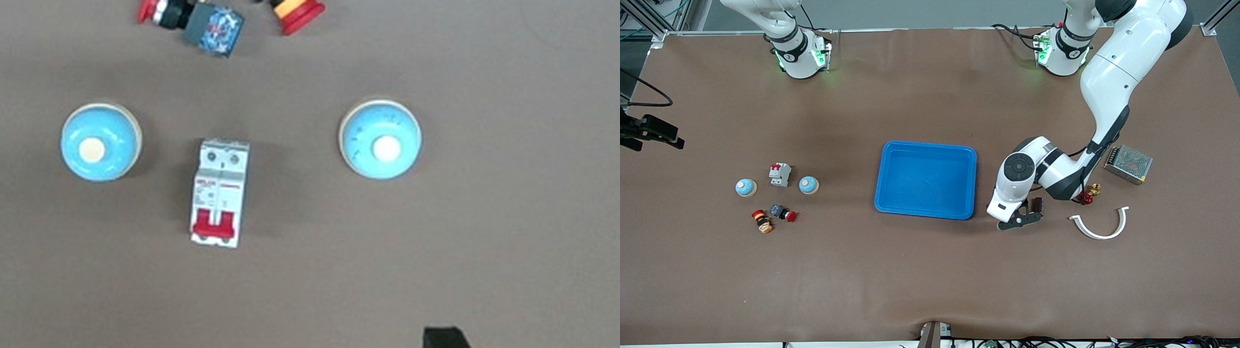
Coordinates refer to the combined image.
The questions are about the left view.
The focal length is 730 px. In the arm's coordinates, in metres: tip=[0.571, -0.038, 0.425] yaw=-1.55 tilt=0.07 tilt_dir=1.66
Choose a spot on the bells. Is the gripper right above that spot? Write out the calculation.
Bells: at (99, 144)
Spot straight below the gripper: (273, 86)
Offset right in the picture ≈ -0.131 m
Offset up in the picture ≈ -0.037 m
Picture right, in the arm's axes = (cos(yaw), sin(yaw)) = (cos(-1.55), sin(-1.55)) = (0.021, -1.000)
Picture up, in the arm's axes = (-sin(yaw), cos(yaw)) = (1.000, 0.021)
Move = offset right × picture right + offset up × picture up = -0.131 × (0.021, -1.000) + (-0.037) × (1.000, 0.021) = (-0.040, 0.130) m
New position = tip + move = (0.571, -0.038) + (-0.040, 0.130) = (0.531, 0.092) m
Length of the move = √((-0.040)² + 0.130²) = 0.136 m
Lined up (within 0.02 m)? 0.136 ≥ 0.02, so no
